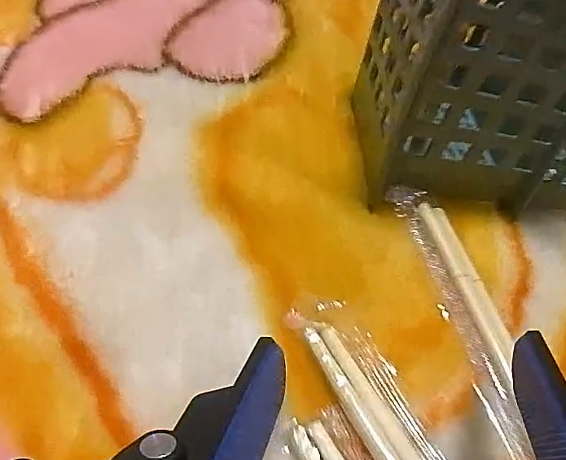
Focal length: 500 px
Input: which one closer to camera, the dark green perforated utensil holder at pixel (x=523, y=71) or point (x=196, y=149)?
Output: The dark green perforated utensil holder at pixel (x=523, y=71)
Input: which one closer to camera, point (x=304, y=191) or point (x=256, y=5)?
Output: Point (x=304, y=191)
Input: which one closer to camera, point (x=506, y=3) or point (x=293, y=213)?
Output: Point (x=506, y=3)
